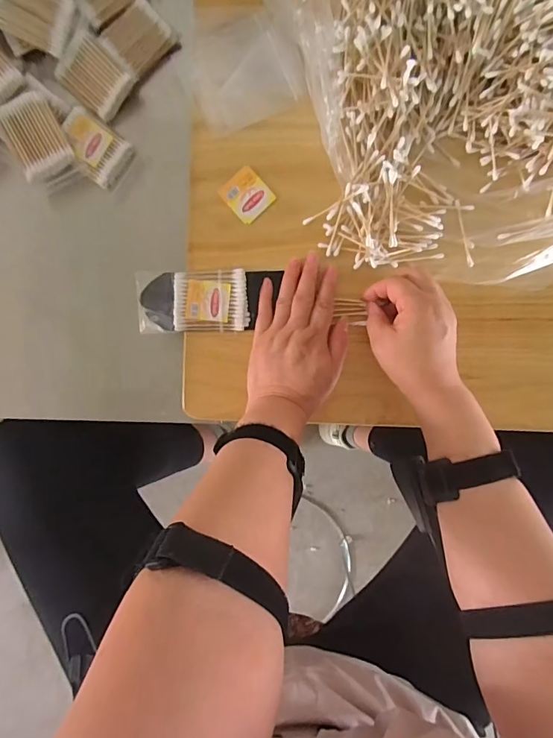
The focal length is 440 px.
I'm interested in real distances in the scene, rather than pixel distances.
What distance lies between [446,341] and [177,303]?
26.2cm

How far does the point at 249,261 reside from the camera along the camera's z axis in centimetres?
45.4

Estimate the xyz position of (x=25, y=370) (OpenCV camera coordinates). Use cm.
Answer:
(-29.7, 0.2, 51.9)

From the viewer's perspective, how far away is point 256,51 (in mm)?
435

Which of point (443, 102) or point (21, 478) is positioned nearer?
point (443, 102)

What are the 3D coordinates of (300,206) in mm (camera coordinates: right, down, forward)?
(25, -167, 450)

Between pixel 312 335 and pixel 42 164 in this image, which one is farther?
pixel 42 164

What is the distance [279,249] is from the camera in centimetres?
45.4

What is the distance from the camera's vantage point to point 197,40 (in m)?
0.433

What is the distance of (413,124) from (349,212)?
0.343 ft

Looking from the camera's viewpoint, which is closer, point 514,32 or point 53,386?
point 514,32

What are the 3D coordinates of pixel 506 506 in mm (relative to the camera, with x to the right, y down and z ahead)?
(179, 107, 342)

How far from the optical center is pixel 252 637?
0.715 feet

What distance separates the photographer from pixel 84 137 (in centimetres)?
47.3

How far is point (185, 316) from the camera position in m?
0.447

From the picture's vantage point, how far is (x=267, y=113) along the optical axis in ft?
1.436

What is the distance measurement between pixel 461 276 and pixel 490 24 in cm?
21.9

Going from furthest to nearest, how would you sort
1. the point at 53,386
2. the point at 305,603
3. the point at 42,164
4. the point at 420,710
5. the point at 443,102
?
the point at 305,603
the point at 53,386
the point at 42,164
the point at 443,102
the point at 420,710

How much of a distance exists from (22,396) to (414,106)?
20.67 inches

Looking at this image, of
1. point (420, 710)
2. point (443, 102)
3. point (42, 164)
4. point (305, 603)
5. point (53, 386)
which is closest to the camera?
point (420, 710)

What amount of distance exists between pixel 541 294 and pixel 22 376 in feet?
1.913

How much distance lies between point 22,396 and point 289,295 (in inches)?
13.34

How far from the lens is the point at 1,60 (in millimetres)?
454
